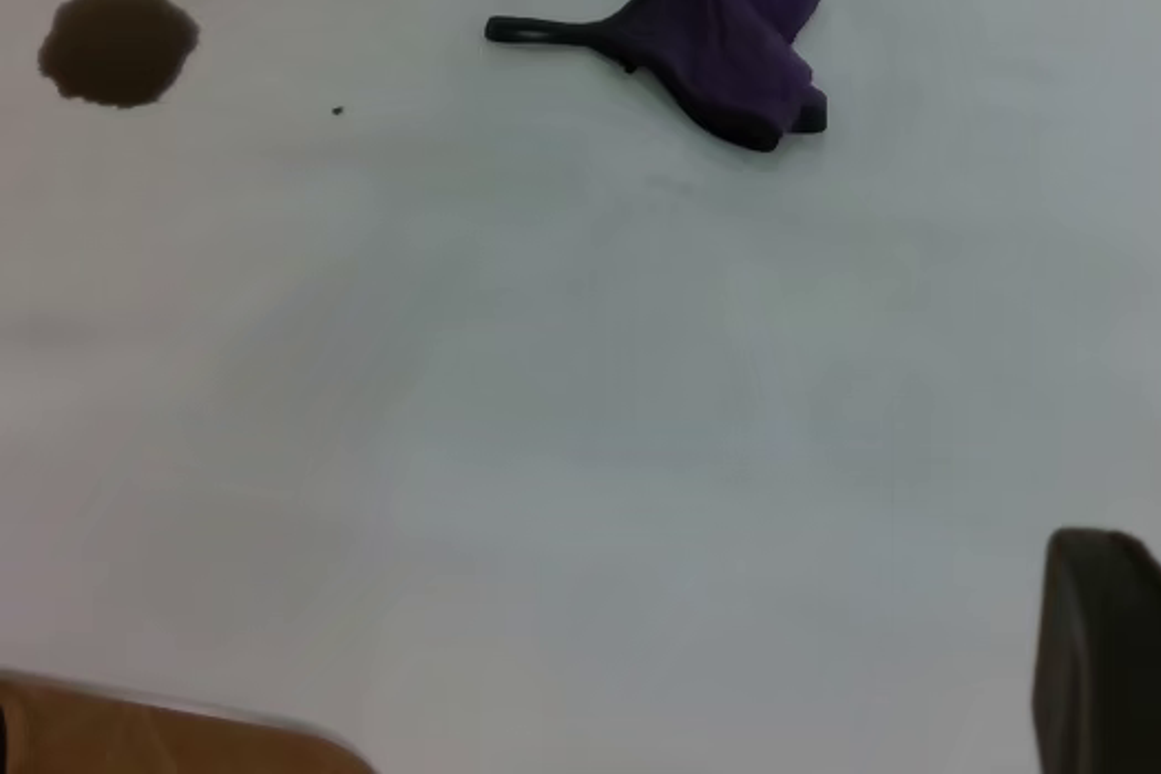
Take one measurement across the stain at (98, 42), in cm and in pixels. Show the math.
True span ≈ 6.1 cm
Endpoints: (50, 34), (187, 57)
Span in pixels = √((187 - 50)² + (57 - 34)²) = 139 px
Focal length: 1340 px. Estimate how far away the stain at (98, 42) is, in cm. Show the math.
Distance from the camera = focal length · true span / span in pixels = 1340 · 6.1 / 139 = 58.8 cm
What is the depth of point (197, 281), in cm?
53.0
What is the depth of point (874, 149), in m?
0.578
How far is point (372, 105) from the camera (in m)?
0.577
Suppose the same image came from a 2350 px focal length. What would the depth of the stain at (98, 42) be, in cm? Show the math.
Distance from the camera = focal length · true span / span in pixels = 2350 · 6.1 / 139 = 103.1 cm
